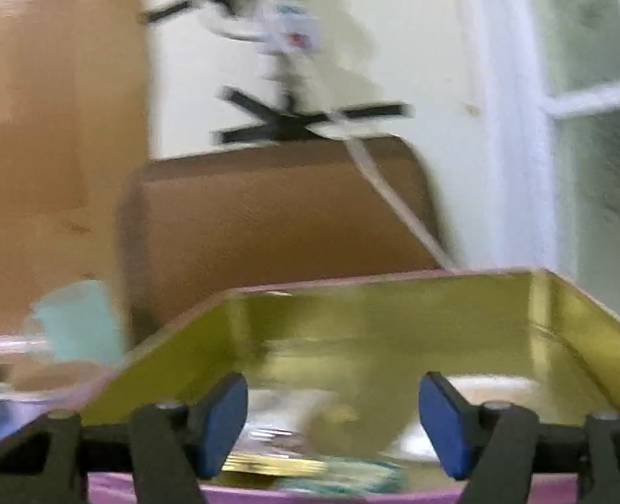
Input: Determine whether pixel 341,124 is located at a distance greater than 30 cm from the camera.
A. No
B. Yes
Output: B
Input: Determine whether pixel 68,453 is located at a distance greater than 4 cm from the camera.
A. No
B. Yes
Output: B
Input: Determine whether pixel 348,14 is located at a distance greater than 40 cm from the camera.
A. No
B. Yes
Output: B
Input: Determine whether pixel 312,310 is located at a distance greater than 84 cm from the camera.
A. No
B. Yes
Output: A
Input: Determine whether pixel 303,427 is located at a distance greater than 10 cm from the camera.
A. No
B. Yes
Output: B
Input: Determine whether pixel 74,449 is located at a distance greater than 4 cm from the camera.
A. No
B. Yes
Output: B
